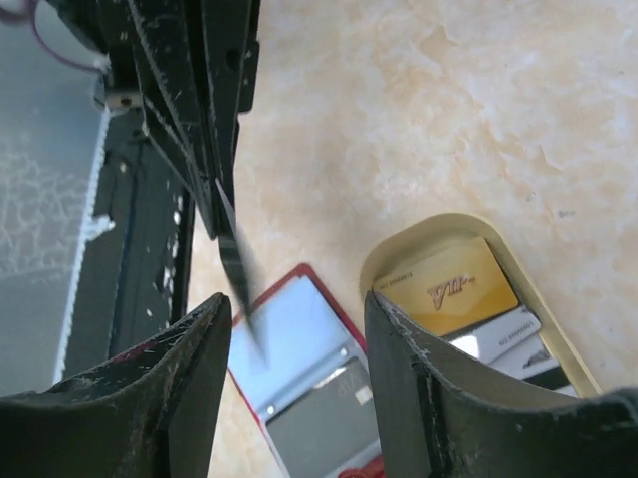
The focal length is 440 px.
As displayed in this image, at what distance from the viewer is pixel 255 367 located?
337mm

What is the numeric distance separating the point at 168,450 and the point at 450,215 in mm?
245

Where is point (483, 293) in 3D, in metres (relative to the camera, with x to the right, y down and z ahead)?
(0.110, 0.037, 0.292)

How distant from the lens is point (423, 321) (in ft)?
0.982

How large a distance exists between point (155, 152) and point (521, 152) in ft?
1.174

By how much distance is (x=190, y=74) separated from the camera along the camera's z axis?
0.181 metres

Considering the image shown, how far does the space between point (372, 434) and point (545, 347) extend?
0.408ft

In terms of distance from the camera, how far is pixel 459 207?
13.12 inches

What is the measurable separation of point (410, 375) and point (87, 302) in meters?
0.416

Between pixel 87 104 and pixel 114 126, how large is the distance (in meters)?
0.069

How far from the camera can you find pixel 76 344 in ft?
1.346

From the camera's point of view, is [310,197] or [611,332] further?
[310,197]

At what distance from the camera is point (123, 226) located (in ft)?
1.446

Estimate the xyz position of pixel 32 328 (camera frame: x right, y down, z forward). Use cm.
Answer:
(-29.6, 9.3, 43.8)

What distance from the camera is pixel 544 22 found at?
1.181 feet

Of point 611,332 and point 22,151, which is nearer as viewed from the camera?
point 611,332

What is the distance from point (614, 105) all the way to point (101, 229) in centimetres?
46.9

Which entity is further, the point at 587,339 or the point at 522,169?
the point at 522,169

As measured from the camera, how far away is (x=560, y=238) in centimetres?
30.1

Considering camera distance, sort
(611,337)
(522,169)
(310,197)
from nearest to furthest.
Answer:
1. (611,337)
2. (522,169)
3. (310,197)

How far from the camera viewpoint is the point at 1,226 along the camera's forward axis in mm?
509

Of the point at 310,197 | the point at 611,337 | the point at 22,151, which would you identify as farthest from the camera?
the point at 22,151

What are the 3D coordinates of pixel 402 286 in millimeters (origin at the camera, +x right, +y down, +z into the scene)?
(59, 34, 312)
